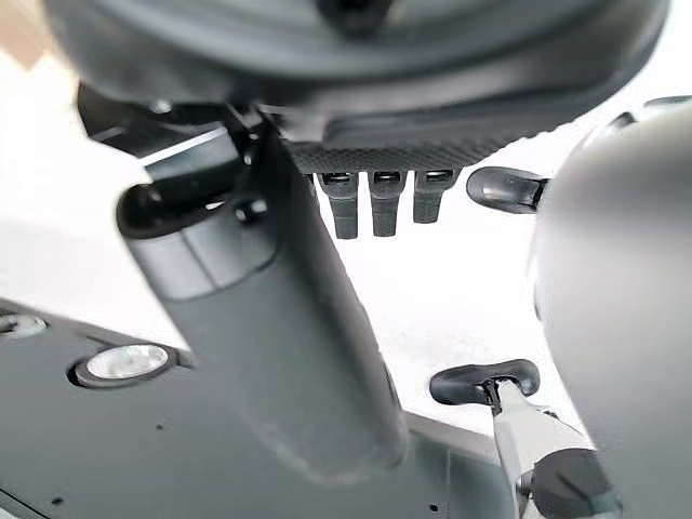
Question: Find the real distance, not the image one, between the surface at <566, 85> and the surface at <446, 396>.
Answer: 64.1 cm.

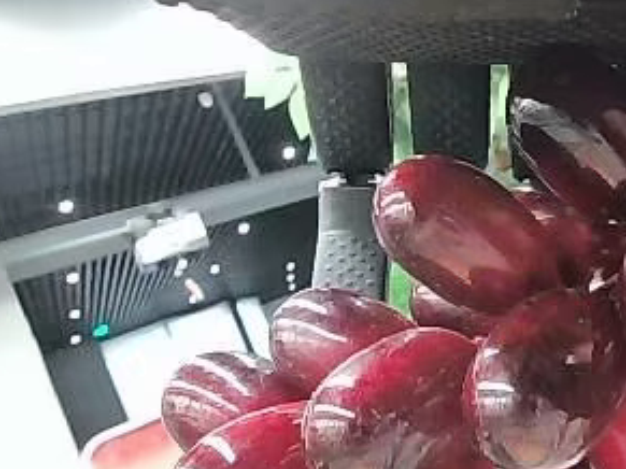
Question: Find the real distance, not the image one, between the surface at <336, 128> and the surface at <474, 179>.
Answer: 3.8 cm.

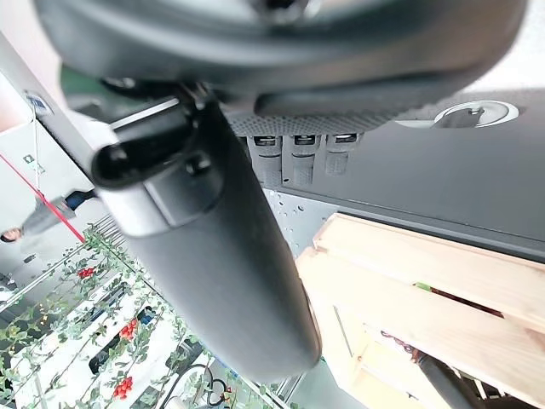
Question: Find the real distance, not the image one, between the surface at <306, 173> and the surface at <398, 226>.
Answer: 24.5 cm.

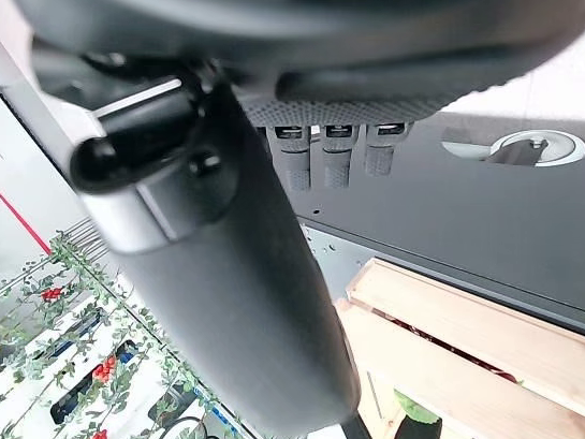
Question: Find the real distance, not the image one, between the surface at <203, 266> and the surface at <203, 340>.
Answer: 2.2 cm.

